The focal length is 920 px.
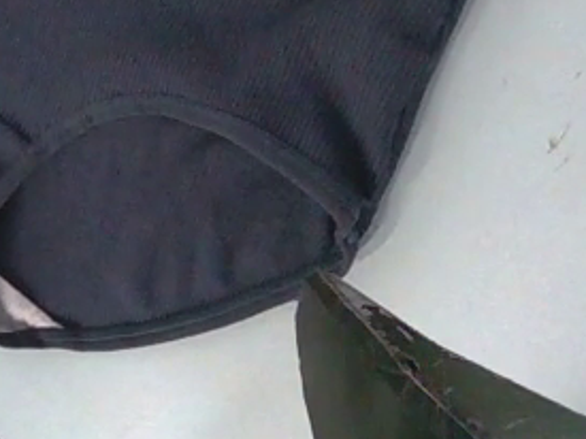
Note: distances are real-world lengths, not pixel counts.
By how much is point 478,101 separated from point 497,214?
0.033 metres

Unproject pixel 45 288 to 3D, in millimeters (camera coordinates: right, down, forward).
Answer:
(-94, 27, 339)

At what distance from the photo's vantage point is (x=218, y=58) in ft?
0.955

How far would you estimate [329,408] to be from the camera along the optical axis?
13.2cm

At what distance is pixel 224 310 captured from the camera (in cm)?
31.3

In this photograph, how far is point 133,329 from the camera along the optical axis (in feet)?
1.075

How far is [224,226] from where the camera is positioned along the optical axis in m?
0.308

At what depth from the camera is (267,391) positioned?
0.319 m

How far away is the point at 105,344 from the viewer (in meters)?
0.332

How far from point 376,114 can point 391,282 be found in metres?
0.054

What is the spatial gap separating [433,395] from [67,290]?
25.7 centimetres

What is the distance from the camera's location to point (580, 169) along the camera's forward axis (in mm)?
271

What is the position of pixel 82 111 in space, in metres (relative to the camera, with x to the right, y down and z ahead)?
(-0.075, -0.038, 0.318)

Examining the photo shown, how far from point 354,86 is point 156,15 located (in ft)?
0.238

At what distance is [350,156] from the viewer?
0.279 m

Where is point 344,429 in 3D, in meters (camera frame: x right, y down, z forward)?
(0.006, 0.028, 0.126)
